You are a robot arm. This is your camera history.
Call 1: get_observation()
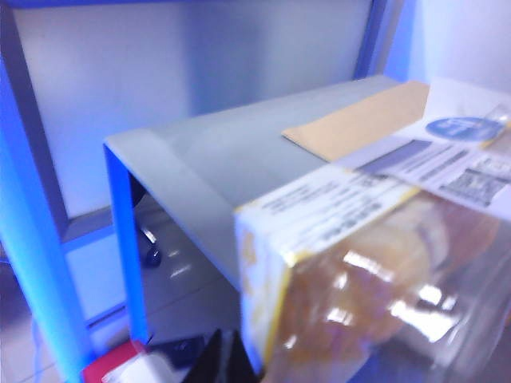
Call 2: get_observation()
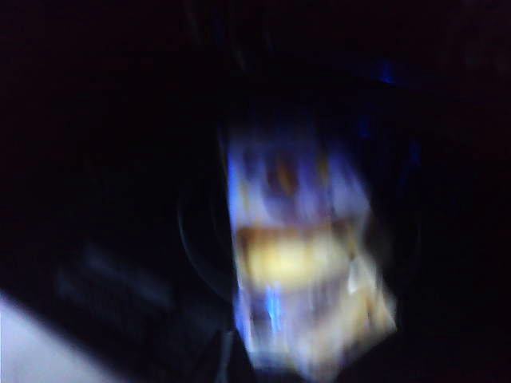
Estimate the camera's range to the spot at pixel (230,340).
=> roughly 0.091 meters
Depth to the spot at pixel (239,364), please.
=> roughly 0.083 meters
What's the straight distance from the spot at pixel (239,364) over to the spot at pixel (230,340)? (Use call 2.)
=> roughly 0.009 meters
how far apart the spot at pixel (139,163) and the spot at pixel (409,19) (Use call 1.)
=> roughly 0.607 meters
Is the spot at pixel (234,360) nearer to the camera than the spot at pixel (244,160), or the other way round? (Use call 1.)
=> the spot at pixel (234,360)
